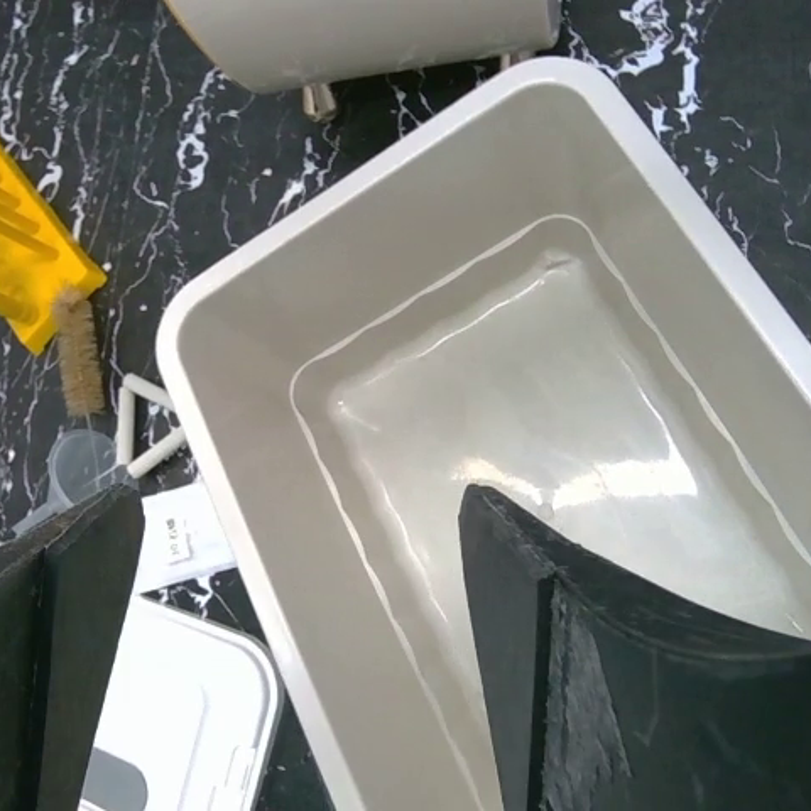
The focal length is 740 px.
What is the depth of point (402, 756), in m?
0.301
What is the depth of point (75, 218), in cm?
55.0
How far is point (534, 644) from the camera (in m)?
0.096
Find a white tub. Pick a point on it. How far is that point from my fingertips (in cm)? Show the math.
Where the fingertips would meet: pixel (295, 500), depth ≈ 14.9 cm
White tub: pixel (499, 321), depth ≈ 41.6 cm
Ahead = object depth - fingertip depth = 41.6 - 14.9 = 26.7 cm
Right of the fingertips ≈ 10.1 cm
Down from the fingertips ≈ -6.9 cm
Straight-line distance = sqrt(ahead^2 + right^2 + down^2) = sqrt(26.7^2 + 10.1^2 + (-6.9)^2) = 29.4 cm
